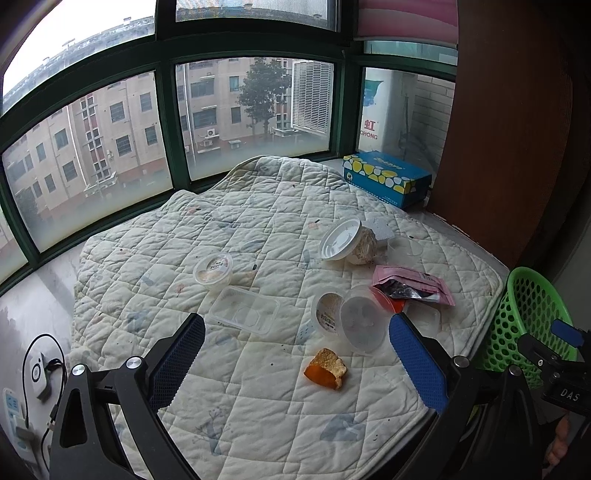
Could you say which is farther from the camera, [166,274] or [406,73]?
[406,73]

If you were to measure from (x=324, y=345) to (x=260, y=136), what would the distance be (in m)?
0.68

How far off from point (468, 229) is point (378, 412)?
49.7 centimetres

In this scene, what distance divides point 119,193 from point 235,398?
2.109ft

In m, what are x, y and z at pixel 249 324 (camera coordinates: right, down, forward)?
(-0.064, 0.103, 0.306)

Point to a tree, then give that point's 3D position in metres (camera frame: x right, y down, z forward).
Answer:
(260,92), at (-0.109, -0.506, 0.591)

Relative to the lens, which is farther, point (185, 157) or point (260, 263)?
point (185, 157)

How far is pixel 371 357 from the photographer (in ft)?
0.87

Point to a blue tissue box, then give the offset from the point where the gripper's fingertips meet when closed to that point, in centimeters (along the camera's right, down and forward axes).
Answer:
(386,180), offset (23.7, -21.8, 40.4)

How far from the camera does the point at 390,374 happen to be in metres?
0.24

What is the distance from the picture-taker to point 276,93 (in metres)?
0.62

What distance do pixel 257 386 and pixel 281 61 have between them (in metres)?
0.84

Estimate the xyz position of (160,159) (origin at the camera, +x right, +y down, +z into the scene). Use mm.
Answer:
(-393, -268, 540)

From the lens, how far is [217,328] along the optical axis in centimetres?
29.8

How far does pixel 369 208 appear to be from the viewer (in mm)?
541

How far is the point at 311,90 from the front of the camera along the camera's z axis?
674 mm

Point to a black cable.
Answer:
(23,371)

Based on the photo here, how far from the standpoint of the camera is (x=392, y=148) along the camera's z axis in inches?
39.23

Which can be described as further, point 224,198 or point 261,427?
point 224,198

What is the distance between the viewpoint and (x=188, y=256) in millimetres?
413

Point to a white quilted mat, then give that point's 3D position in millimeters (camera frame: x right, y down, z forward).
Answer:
(259,229), at (-77, -47, 481)
